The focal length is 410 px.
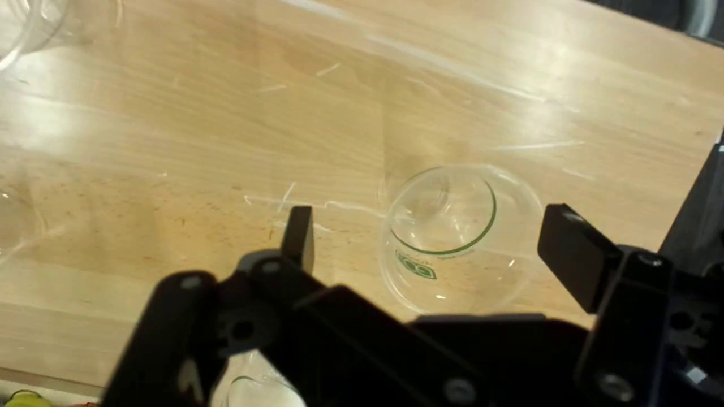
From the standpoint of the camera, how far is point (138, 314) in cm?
33.2

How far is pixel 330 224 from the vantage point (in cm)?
32.1

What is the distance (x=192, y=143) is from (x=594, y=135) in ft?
0.976

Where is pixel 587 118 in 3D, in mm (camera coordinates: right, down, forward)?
(167, -64, 309)

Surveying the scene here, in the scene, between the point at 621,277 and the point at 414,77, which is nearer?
the point at 621,277

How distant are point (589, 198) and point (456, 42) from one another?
0.159 m

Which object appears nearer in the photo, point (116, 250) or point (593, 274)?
point (593, 274)

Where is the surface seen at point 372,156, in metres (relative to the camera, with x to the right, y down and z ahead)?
(0.007, -0.037, 0.309)

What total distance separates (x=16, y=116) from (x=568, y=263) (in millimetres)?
352

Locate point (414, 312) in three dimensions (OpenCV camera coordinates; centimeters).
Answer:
(4.3, 8.9, 34.6)

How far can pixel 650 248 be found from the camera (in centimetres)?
33.7

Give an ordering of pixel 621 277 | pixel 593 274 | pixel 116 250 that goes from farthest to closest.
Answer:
pixel 116 250 → pixel 593 274 → pixel 621 277

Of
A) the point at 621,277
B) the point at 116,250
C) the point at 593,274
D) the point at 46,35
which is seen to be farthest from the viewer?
the point at 116,250

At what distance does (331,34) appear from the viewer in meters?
0.287

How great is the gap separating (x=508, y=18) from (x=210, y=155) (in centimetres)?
23.1

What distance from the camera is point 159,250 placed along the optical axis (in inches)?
12.55

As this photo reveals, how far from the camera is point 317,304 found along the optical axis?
0.090 metres

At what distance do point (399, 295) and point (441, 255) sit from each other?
0.047 m

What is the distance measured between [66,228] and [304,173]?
0.597 ft

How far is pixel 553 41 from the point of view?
293mm

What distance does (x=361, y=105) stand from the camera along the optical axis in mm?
299

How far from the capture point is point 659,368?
7.4 cm

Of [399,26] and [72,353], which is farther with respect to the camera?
[72,353]
